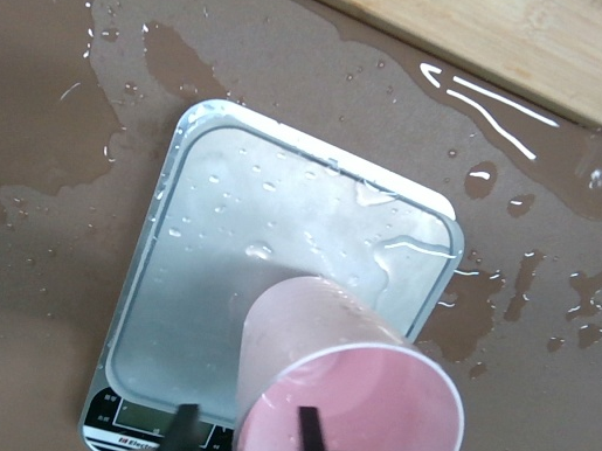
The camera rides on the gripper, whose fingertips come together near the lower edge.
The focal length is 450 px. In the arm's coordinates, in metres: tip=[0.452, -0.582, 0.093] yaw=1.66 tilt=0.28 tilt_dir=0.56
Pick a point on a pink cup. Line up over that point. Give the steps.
Pink cup: pixel (348, 418)
Spot straight below the gripper: (247, 448)
Offset right in the image ≈ 0.045 m
Offset up in the image ≈ -0.012 m (as if seen from straight overhead; perspective puts the point's pixel above the landing spot)
Image right, in the arm's axes = (cos(yaw), sin(yaw)) = (cos(1.66), sin(1.66)) = (-0.089, 0.996)
Image up, in the arm's axes = (-sin(yaw), cos(yaw)) = (-0.996, -0.089)
Move = offset right · image right + offset up · image up = 0.045 · (-0.089, 0.996) + (-0.012) · (-0.996, -0.089) = (0.008, 0.046) m
Target = tip + move = (0.452, -0.582) + (0.008, 0.046) = (0.460, -0.536) m
Distance to move = √(0.008² + 0.046²) = 0.047 m
Lined up to begin with (within 0.02 m)? 0.047 ≥ 0.02, so no
